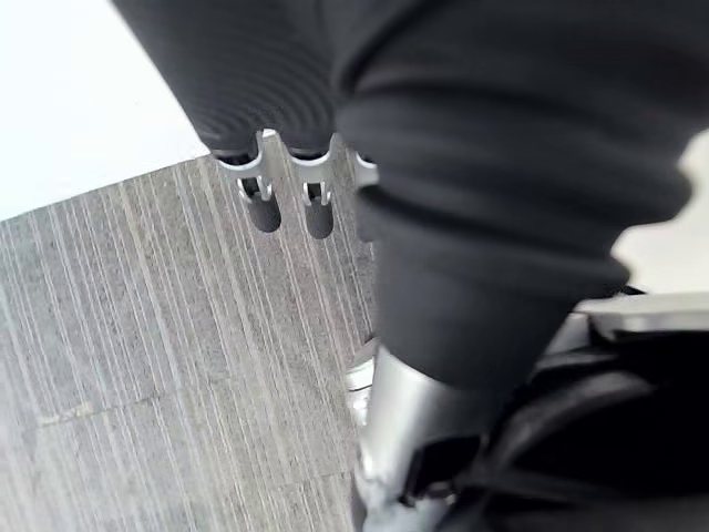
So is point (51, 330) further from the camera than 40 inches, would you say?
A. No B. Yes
A
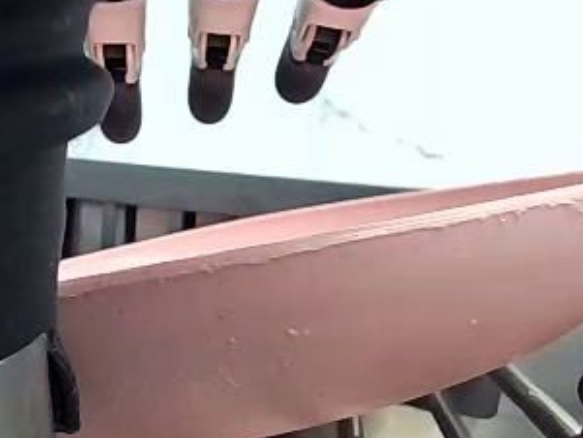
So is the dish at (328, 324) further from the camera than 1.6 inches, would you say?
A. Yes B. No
A
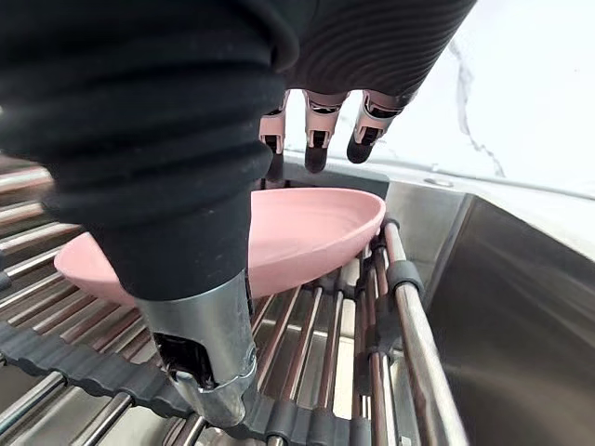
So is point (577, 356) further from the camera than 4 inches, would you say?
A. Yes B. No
A
